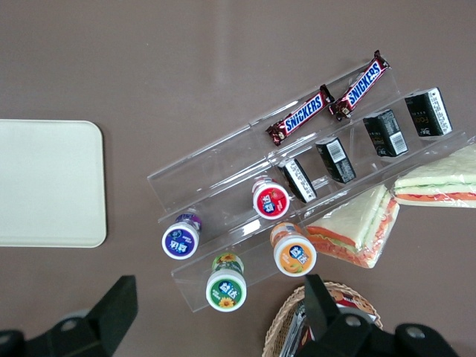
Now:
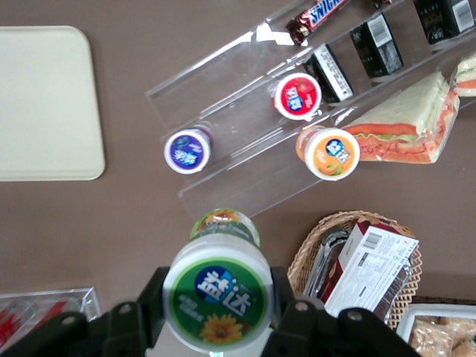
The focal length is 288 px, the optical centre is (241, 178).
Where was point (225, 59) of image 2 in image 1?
[216, 151]
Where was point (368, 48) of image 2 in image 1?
[328, 161]
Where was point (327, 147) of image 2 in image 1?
[290, 251]
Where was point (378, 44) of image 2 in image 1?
[335, 161]
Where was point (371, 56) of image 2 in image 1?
[331, 167]
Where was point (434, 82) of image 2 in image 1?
[375, 198]
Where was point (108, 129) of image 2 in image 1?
[111, 204]
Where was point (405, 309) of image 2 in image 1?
out of view
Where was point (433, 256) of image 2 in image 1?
[397, 323]
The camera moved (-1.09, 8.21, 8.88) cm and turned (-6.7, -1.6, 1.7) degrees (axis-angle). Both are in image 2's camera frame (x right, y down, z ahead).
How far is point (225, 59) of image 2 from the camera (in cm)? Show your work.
Match in image 1: (216, 151)
Lens distortion: small
Corrected for the turn = (216, 151) rotated by (6.7, 1.6, -1.7) degrees = (222, 117)
Parallax in y = 117 - 59 = 58 px
Pixels from centre = 117 - 178 = -61 px
Depth = (focal length · move down - pixels from centre · move ahead) / parallax = (288 · 8.21 - (-61) · 8.88) / 58 = (2364.48 - (-541.68)) / 58 = 2906.16 / 58 = 50.1 cm
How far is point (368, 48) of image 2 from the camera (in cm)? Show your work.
Match in image 1: (328, 161)
Lens distortion: small
Corrected for the turn = (328, 161) rotated by (6.7, 1.6, -1.7) degrees = (337, 124)
Parallax in y = 124 - 48 = 76 px
Pixels from centre = 124 - 178 = -54 px
Depth = (focal length · move down - pixels from centre · move ahead) / parallax = (288 · 8.21 - (-54) · 8.88) / 76 = (2364.48 - (-479.52)) / 76 = 2844 / 76 = 37.4 cm
